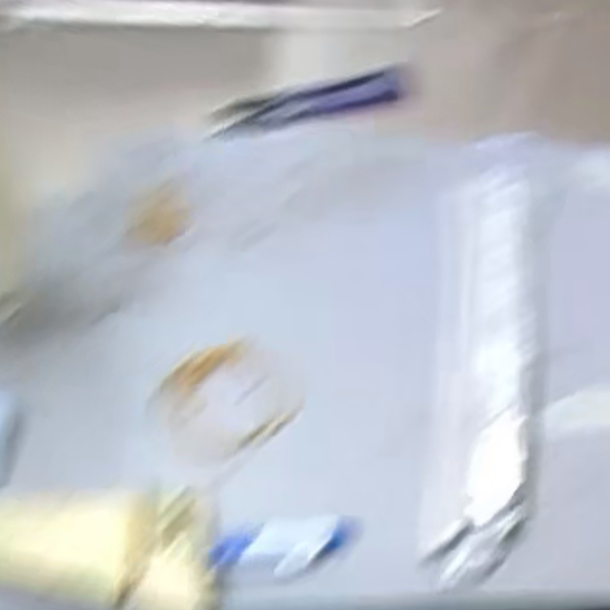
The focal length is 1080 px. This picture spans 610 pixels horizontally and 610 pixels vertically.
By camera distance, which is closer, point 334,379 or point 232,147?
point 334,379

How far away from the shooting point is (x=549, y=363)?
0.454 m

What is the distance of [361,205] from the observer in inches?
20.68

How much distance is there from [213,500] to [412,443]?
8.3 cm

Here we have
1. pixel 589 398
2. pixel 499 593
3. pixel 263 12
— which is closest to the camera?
pixel 499 593

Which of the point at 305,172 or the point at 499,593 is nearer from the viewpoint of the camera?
the point at 499,593

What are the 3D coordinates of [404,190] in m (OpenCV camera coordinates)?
(0.049, -0.057, 0.528)

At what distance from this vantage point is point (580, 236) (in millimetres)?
498

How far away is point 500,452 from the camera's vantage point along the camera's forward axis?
43.1 cm

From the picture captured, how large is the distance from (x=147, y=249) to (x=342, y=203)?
0.096 m

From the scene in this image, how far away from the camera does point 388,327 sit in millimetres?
480

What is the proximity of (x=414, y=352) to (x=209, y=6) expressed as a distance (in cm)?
27.9

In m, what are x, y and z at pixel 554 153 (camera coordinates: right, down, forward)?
(0.124, -0.075, 0.528)

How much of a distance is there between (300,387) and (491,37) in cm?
25.0

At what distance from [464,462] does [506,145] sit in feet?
0.593

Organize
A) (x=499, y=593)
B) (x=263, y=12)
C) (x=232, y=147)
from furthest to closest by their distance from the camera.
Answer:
(x=263, y=12)
(x=232, y=147)
(x=499, y=593)

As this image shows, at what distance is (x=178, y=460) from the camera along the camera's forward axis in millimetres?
450

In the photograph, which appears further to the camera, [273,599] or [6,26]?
[6,26]

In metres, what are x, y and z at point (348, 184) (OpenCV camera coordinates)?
(0.022, -0.060, 0.536)

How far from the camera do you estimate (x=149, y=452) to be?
45.2 cm

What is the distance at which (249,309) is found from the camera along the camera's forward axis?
19.41 inches

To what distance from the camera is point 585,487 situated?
0.425 metres

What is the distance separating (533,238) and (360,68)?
155mm
